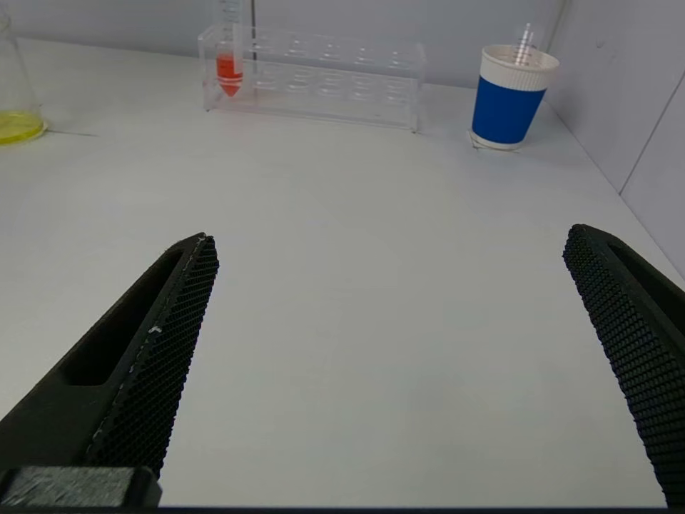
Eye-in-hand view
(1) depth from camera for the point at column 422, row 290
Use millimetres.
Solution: 314 mm
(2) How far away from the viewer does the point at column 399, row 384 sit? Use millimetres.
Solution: 252 mm
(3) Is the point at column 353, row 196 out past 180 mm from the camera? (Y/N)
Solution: Y
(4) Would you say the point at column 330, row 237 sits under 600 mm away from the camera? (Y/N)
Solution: Y
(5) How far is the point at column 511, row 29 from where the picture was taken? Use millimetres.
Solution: 624 mm
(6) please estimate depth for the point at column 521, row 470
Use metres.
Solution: 0.218 m
